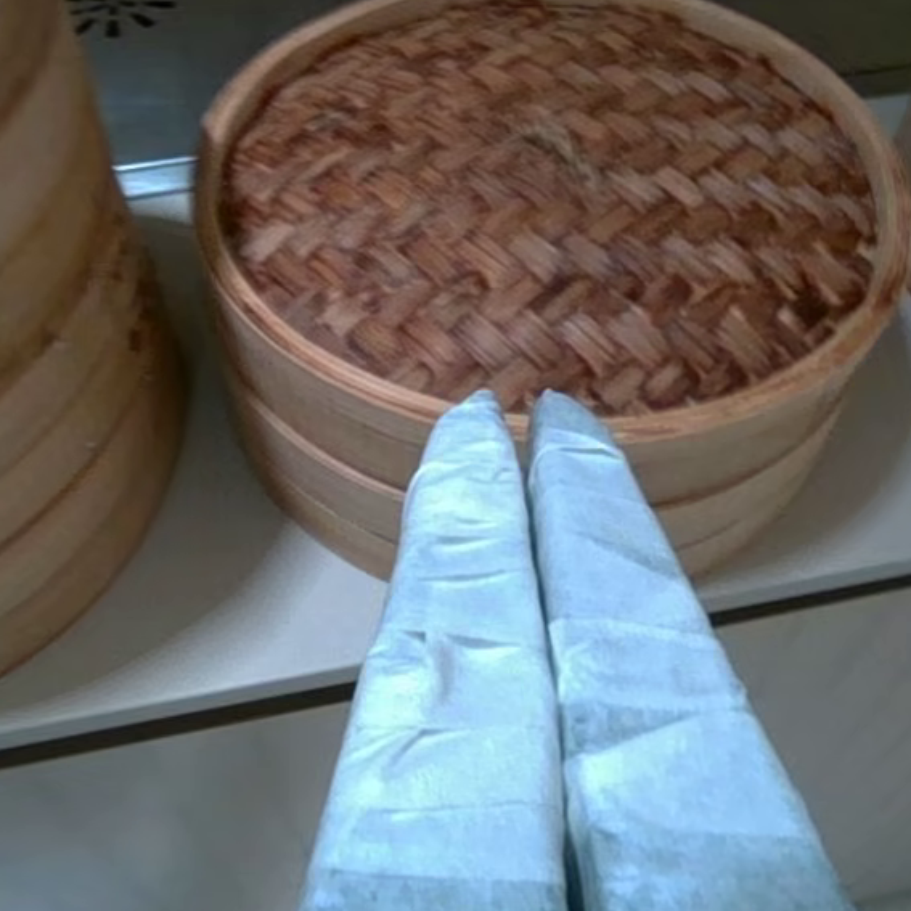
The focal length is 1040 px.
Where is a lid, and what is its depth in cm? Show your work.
Position in the image: (550, 203)
Endpoints: (224, 177), (876, 232)
Size in pixels = sqrt((876 - 224)**2 + (232 - 177)**2) = 654 px
True size ~ 24.3 cm
Distance from the camera = focal length * true size / size in pixels = 1040 * 24.3 / 654 = 38.6 cm
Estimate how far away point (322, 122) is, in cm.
40.8
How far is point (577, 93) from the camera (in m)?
0.41
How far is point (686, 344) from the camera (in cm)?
34.5
